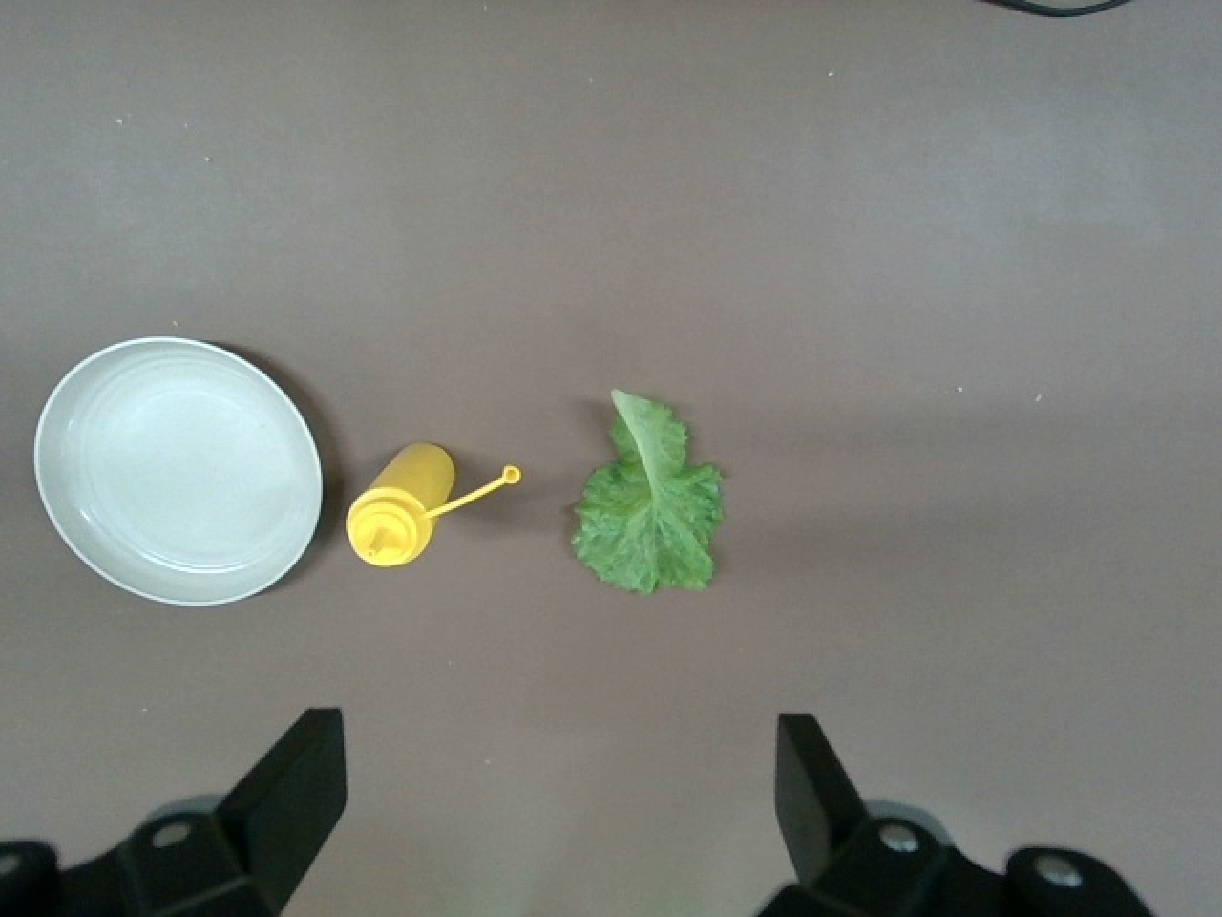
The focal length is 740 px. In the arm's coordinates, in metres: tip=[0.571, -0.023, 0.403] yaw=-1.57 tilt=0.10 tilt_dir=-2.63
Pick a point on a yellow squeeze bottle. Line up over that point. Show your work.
Yellow squeeze bottle: pixel (392, 516)
Where the gripper would land: (568, 432)
Offset right in the picture: about -0.099 m
Offset up in the picture: about -0.021 m
Picture right, in the arm's axes = (cos(yaw), sin(yaw)) = (cos(-1.57), sin(-1.57)) = (0.001, -1.000)
Picture up, in the arm's axes = (-sin(yaw), cos(yaw)) = (1.000, 0.001)
Move = offset right * picture right + offset up * picture up = -0.099 * (0.001, -1.000) + (-0.021) * (1.000, 0.001) = (-0.021, 0.099) m
Goal = tip + move = (0.571, -0.023) + (-0.021, 0.099) = (0.550, 0.076) m
Length of the move = sqrt((-0.021)^2 + 0.099^2) = 0.101 m
Lined up to begin with (within 0.02 m)? 0.101 >= 0.02, so no
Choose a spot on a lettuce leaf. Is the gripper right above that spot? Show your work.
Lettuce leaf: pixel (652, 507)
Where the gripper would land: (568, 432)
Offset right in the picture: about 0.061 m
Offset up in the picture: about -0.054 m
Picture right, in the arm's axes = (cos(yaw), sin(yaw)) = (cos(-1.57), sin(-1.57)) = (0.001, -1.000)
Picture up, in the arm's axes = (-sin(yaw), cos(yaw)) = (1.000, 0.001)
Move = offset right * picture right + offset up * picture up = 0.061 * (0.001, -1.000) + (-0.054) * (1.000, 0.001) = (-0.054, -0.061) m
Goal = tip + move = (0.571, -0.023) + (-0.054, -0.061) = (0.517, -0.084) m
Length of the move = sqrt((-0.054)^2 + (-0.061)^2) = 0.081 m
Lined up (within 0.02 m)? 0.081 >= 0.02, so no
